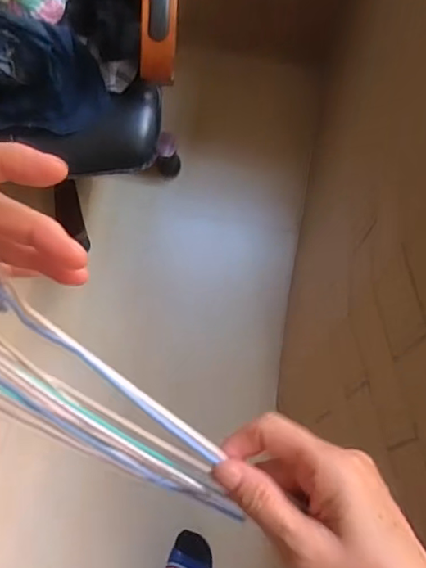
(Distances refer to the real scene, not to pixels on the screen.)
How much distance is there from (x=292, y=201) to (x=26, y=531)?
1033mm

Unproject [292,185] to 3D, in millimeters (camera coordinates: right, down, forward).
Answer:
(205, -257, 1549)

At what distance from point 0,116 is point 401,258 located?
758 millimetres

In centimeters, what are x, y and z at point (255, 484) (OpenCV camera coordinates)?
(2.2, 10.5, 29.0)

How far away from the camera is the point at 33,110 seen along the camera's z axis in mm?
1047

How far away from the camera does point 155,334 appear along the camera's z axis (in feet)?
4.31

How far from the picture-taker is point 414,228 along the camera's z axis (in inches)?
25.39

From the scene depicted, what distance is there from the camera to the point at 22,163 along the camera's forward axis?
0.22 metres

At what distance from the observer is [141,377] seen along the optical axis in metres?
1.29

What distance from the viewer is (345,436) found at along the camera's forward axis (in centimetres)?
88.9

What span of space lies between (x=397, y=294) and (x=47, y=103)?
719 mm

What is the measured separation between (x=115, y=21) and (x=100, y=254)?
1.969 feet

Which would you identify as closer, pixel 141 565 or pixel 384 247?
pixel 384 247

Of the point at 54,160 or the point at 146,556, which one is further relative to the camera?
the point at 146,556

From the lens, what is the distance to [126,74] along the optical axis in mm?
1097

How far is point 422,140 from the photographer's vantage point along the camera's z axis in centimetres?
64.8

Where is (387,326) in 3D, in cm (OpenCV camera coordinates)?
(21.4, 5.4, 71.9)

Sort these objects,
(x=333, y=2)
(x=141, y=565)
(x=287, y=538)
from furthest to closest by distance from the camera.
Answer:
1. (x=333, y=2)
2. (x=141, y=565)
3. (x=287, y=538)

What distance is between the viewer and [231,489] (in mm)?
293

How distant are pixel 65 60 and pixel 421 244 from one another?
0.72m

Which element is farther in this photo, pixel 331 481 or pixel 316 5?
pixel 316 5

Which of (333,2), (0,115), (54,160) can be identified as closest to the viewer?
(54,160)

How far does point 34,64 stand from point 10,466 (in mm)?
858
